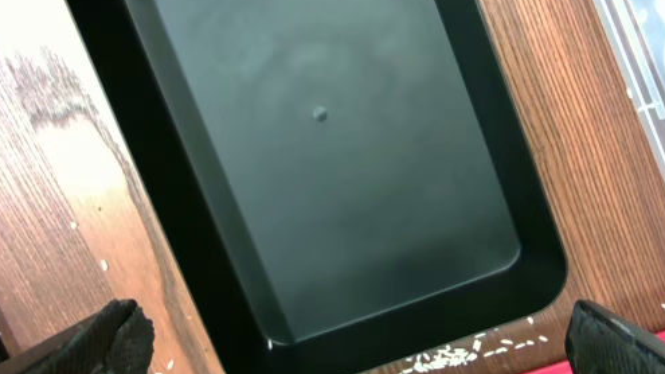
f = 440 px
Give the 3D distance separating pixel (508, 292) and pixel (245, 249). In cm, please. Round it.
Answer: 16 centimeters
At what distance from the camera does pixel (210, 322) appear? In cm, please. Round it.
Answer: 24 centimeters
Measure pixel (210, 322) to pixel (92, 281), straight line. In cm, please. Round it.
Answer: 10 centimeters
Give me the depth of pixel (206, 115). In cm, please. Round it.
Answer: 26 centimeters
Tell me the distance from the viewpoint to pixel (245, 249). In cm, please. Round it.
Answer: 27 centimeters
